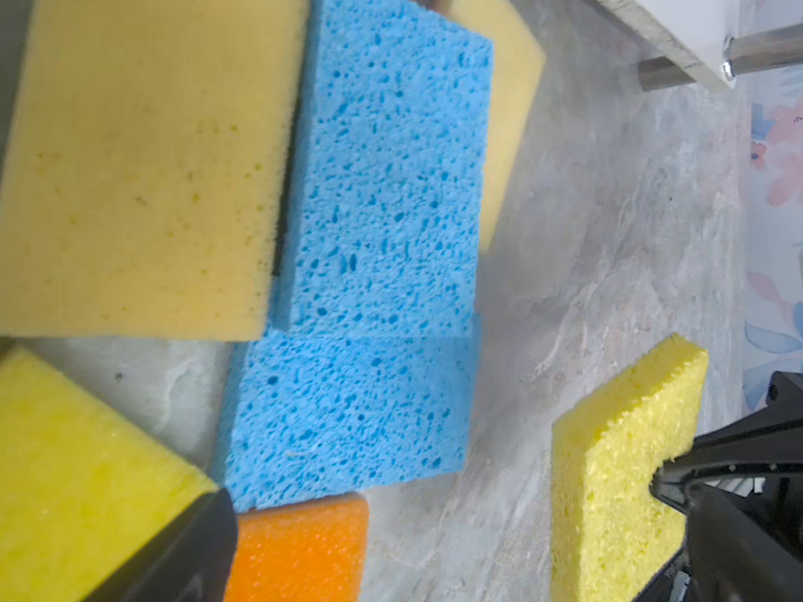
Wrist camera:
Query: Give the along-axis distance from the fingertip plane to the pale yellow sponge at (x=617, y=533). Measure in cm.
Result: approximately 6.3 centimeters
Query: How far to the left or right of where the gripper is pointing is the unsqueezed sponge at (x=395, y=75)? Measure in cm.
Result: 2.2 centimeters to the left
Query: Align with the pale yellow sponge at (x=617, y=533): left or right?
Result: right
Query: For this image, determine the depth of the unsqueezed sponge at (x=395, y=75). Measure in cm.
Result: approximately 18.5 centimeters
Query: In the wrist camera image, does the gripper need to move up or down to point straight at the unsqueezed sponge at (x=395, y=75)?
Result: up
